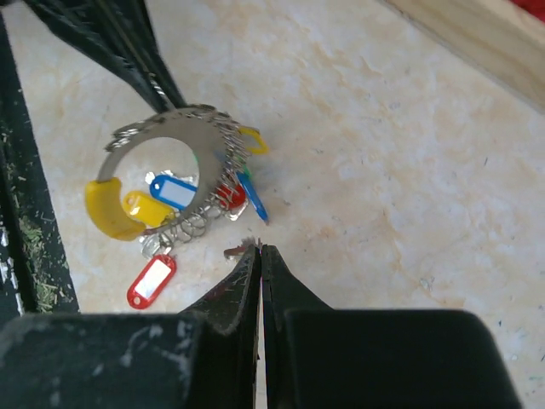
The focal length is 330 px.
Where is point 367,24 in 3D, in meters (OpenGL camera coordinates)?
(0.090, 0.174, -0.314)

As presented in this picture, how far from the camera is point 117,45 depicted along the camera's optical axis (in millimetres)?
132

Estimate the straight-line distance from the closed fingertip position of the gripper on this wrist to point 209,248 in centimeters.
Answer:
13.4

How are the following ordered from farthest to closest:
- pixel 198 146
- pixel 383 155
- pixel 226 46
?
pixel 226 46
pixel 383 155
pixel 198 146

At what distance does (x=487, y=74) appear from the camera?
29.8 centimetres

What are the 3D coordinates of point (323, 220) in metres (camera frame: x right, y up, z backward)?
(0.042, -0.011, -0.276)

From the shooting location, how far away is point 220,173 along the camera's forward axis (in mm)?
232

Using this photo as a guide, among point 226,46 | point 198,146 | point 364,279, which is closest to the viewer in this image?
point 198,146

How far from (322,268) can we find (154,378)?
24.6 centimetres

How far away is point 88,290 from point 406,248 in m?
0.26

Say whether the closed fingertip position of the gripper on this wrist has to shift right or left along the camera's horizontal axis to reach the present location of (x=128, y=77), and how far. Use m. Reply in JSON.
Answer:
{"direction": "left", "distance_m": 0.059}

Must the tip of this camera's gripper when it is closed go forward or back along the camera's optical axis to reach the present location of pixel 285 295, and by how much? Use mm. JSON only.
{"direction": "back", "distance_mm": 60}

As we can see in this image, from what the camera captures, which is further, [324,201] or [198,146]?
[324,201]

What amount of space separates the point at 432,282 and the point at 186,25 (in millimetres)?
319

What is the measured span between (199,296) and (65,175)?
16.0 cm

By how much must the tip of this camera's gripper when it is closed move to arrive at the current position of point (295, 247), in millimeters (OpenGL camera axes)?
(23, -13, -123)

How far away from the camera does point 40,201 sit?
301 mm

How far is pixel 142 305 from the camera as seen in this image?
26.4 cm

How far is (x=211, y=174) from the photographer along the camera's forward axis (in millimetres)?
229

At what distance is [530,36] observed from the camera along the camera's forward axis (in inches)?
9.86

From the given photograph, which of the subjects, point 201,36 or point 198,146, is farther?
point 201,36

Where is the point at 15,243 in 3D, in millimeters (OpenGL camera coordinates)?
(-222, -31, -286)

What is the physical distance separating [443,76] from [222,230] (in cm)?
24.2

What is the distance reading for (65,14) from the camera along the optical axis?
0.14 m

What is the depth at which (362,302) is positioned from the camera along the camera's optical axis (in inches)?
10.31

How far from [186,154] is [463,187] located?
0.24m
